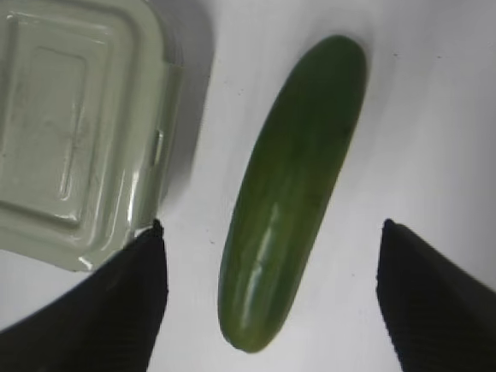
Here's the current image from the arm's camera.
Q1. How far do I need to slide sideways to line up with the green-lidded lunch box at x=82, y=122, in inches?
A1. left: 3.8 inches

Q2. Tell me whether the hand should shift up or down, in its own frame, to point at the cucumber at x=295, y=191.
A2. down

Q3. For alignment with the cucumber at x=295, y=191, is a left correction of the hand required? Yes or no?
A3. no

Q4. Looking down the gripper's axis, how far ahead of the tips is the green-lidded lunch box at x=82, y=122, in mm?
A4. roughly 112 millimeters

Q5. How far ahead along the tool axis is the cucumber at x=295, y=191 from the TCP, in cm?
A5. roughly 9.5 centimeters

